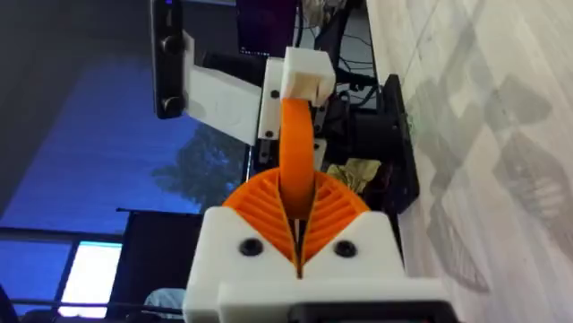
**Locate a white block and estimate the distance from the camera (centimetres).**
306,72, 22 cm

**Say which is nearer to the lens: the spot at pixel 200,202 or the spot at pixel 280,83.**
The spot at pixel 280,83

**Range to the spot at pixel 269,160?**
33 cm

